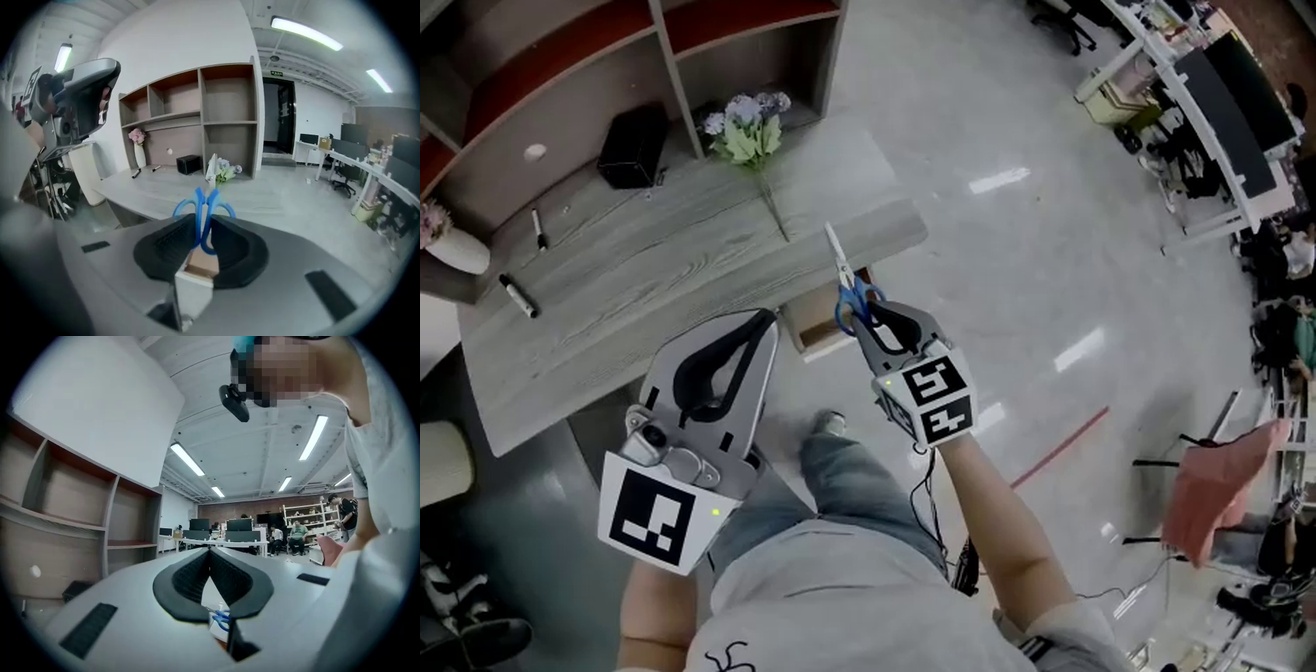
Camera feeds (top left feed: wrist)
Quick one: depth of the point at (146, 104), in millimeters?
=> 603 millimeters
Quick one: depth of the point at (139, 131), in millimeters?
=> 630 millimeters
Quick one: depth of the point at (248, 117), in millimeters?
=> 487 millimeters
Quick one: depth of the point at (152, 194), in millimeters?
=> 382 millimeters
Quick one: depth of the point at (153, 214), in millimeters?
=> 275 millimeters
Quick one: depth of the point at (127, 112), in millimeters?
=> 589 millimeters
